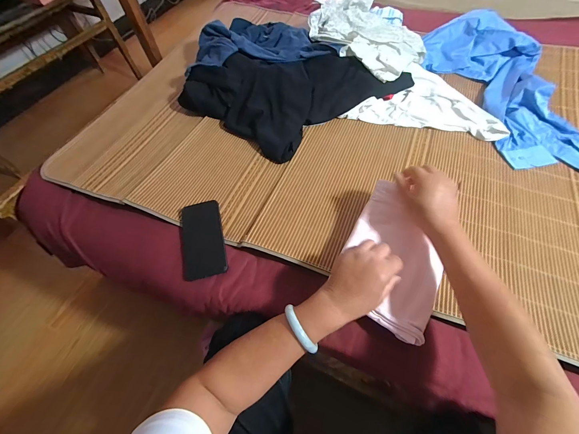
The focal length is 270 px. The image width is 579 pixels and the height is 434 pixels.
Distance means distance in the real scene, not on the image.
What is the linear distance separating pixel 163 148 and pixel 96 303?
0.68 meters

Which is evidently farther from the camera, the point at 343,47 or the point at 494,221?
the point at 343,47

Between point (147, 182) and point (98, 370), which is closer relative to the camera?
point (147, 182)

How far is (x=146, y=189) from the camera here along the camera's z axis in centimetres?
61.6

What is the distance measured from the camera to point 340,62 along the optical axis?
0.77m

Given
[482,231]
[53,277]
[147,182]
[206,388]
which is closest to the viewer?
[206,388]

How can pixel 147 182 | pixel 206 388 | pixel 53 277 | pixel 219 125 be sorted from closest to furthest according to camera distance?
pixel 206 388 < pixel 147 182 < pixel 219 125 < pixel 53 277

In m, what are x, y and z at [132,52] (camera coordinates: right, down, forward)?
(-0.944, -0.990, 1.601)

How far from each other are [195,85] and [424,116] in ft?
2.08

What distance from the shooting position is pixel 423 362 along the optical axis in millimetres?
435

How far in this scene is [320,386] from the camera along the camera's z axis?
26.08 inches

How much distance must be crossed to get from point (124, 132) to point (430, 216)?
76.9 cm

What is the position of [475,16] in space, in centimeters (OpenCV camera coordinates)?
(61.9, -67.0, 88.7)

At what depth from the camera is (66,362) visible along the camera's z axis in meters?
0.88

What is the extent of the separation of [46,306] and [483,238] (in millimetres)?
1400

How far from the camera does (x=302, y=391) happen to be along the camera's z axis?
2.192 feet

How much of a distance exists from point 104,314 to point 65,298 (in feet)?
0.56

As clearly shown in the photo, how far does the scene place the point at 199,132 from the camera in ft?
2.39

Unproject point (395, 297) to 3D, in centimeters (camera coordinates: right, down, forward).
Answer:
(17.7, 13.5, 44.5)

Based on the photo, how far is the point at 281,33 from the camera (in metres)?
0.90

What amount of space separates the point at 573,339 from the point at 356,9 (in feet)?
3.67

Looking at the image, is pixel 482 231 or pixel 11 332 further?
pixel 11 332

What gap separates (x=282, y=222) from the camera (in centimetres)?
56.9
